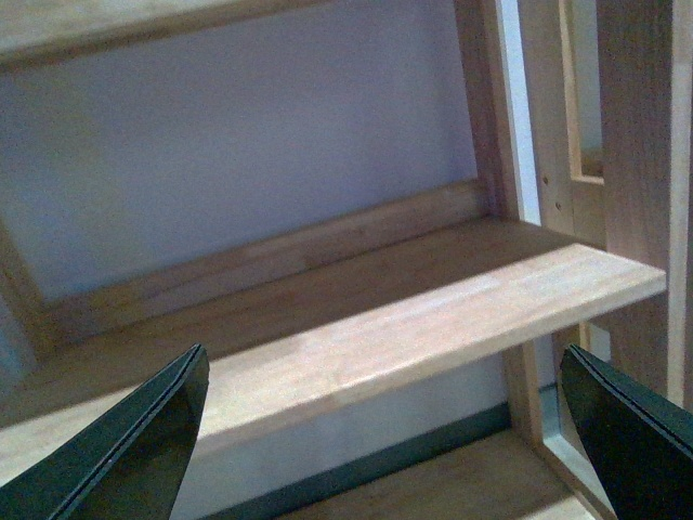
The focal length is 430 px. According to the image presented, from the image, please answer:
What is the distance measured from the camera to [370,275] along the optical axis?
0.521 metres

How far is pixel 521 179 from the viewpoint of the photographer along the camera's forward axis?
1.897 ft

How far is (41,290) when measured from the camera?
0.552 metres

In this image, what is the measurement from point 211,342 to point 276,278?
151mm

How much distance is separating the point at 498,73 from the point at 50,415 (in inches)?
24.02

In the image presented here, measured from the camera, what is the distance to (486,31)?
1.731ft

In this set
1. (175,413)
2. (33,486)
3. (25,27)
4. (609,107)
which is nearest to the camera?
(33,486)

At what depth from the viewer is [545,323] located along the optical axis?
0.346m

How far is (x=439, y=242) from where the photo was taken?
577mm

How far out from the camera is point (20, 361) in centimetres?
48.9

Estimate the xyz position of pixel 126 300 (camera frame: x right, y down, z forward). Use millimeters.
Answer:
(-287, 47, 557)

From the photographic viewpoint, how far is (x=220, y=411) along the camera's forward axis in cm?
33.2

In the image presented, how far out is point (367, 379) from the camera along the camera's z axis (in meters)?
0.325

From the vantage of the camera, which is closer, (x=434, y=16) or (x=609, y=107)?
(x=609, y=107)

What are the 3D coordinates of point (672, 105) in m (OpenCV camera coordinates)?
(0.244, -0.119, 0.319)

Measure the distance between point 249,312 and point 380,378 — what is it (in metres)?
0.228

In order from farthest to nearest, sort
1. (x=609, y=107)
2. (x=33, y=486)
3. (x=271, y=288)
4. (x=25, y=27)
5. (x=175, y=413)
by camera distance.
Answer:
(x=271, y=288)
(x=609, y=107)
(x=25, y=27)
(x=175, y=413)
(x=33, y=486)

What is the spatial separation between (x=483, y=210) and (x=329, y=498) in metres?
0.530

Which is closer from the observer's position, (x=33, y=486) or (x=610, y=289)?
(x=33, y=486)

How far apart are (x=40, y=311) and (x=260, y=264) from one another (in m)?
0.277

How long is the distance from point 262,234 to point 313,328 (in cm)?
21.5

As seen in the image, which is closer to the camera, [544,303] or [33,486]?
[33,486]

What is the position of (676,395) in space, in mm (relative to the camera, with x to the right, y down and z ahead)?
(314, 125, 407)
